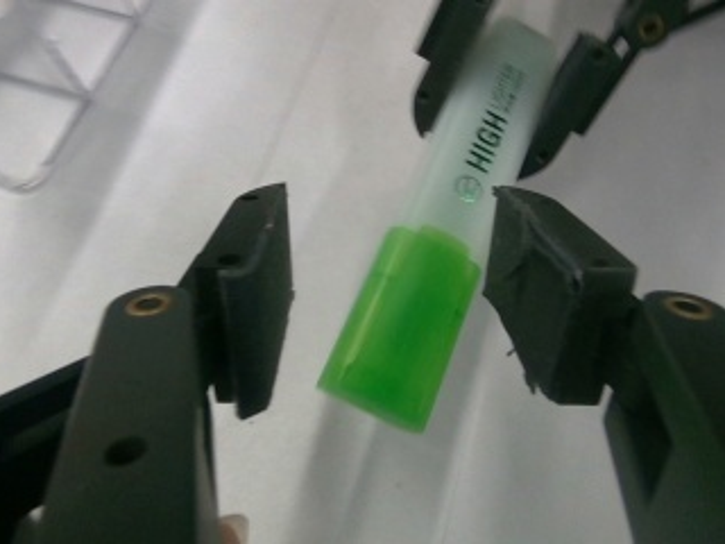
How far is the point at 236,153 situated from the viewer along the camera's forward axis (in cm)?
18.1

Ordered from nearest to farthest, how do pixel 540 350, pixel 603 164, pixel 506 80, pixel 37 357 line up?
pixel 540 350
pixel 506 80
pixel 37 357
pixel 603 164

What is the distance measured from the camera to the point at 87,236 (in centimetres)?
16.8

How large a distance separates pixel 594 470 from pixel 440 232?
9.1 cm

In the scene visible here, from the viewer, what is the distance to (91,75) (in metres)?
0.19

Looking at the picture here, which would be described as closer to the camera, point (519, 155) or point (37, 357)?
point (519, 155)

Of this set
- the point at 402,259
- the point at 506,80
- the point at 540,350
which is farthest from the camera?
the point at 506,80

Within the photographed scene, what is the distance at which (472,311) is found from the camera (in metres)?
0.16

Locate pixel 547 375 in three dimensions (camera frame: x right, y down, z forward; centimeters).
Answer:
(3.3, 1.8, 8.7)

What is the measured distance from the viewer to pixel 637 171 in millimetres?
180

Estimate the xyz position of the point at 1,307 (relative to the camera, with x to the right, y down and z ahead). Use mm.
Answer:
(-118, 11, 159)

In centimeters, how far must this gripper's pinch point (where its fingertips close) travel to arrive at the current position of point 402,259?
0.6

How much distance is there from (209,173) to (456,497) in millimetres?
135

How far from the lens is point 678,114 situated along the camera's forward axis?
0.19m

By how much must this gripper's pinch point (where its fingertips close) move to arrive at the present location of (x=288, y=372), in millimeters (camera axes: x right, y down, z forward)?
(-27, 36, 45)

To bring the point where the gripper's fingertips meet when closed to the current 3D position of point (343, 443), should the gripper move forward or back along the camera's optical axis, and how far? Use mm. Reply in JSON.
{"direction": "forward", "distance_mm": 38}

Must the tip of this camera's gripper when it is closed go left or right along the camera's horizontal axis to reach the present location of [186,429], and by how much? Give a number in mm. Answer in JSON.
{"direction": "left", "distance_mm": 24}

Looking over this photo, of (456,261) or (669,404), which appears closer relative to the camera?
(669,404)

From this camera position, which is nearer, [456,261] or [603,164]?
[456,261]

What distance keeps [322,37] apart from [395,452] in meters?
0.16

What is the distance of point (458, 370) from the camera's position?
0.15 metres

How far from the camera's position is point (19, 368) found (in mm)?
152

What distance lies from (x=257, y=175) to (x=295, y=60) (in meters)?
0.05

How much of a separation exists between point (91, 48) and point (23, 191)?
6.6cm

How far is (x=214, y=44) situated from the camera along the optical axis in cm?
19.8

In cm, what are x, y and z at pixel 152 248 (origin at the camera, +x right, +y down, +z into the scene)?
(-7.2, -0.8, 16.7)

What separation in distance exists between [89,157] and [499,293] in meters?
0.16
